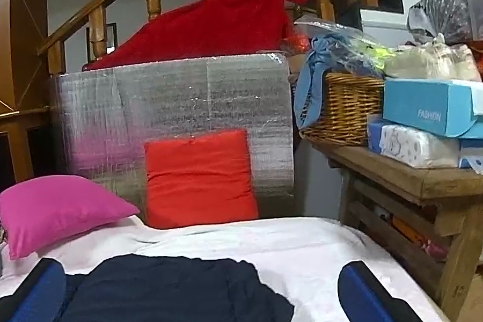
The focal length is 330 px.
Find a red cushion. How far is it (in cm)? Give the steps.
Pixel: (197, 179)
Opposite edges: (146, 185), (251, 174)
Apparent span = √((251 − 146)² + (185 − 174)²) = 106 px
Actual span ≈ 38.6 cm
Depth = focal length × actual span ÷ apparent span = 330 × 38.6 ÷ 106 = 120.2 cm
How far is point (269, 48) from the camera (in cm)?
119.2
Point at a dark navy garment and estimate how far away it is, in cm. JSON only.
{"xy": [144, 317], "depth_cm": 52.3}
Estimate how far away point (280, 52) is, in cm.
117.8
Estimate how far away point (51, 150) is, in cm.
131.3
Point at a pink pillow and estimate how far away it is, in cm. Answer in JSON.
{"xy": [45, 211], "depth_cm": 81.4}
